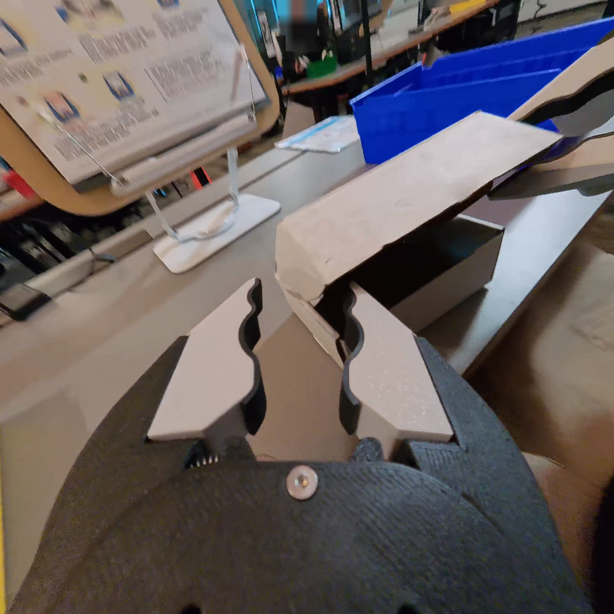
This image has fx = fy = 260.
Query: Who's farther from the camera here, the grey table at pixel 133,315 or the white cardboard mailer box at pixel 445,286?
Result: the grey table
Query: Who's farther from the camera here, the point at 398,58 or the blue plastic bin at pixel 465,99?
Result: the point at 398,58
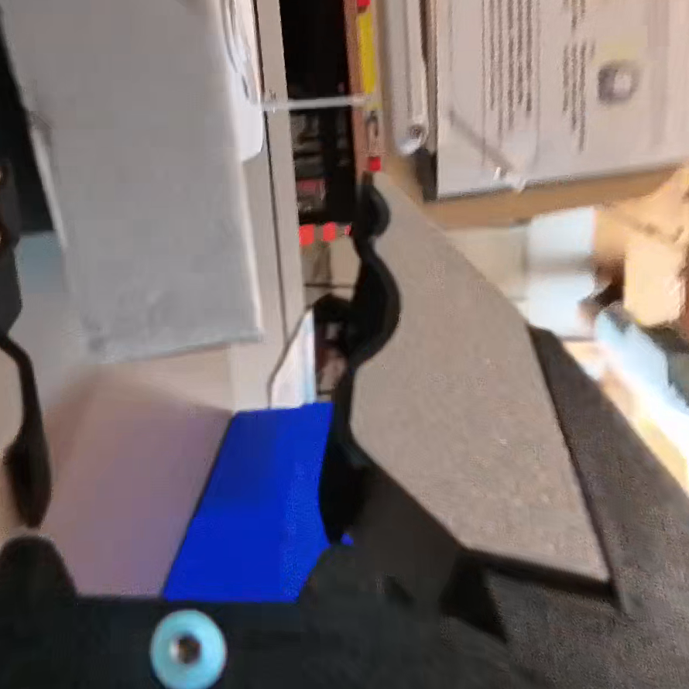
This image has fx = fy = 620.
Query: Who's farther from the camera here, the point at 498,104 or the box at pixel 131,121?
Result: the point at 498,104
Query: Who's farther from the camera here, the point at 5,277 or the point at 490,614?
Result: the point at 5,277
